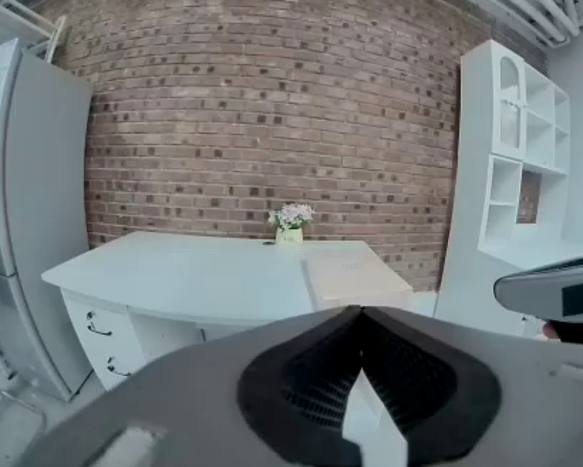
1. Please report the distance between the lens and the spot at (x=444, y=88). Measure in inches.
34.2 inches
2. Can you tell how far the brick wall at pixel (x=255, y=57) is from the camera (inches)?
34.5 inches
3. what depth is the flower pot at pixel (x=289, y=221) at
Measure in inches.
36.6 inches
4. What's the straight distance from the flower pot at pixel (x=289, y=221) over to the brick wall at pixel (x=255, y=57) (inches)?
32.3 inches
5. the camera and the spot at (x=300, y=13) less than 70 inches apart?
yes
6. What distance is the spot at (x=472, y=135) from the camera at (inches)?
31.0 inches
